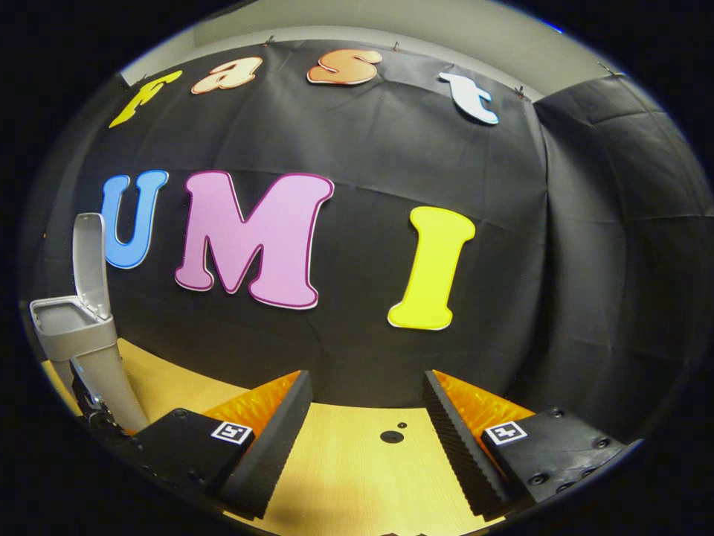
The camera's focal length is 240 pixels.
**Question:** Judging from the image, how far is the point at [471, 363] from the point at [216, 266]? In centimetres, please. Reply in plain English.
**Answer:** From the point at [471, 363] to the point at [216, 266] it is 71.1 cm.

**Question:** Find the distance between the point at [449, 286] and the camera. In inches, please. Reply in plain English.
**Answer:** The z-distance from the camera to the point at [449, 286] is 20.4 in.

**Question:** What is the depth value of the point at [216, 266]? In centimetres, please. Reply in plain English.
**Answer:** Measured from the camera, the point at [216, 266] is 45.7 cm away.

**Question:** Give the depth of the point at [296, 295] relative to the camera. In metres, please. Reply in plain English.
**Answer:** In camera coordinates, the point at [296, 295] has a depth of 0.487 m.

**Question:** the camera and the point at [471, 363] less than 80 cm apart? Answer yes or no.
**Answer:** yes

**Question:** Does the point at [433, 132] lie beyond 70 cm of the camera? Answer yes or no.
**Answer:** no

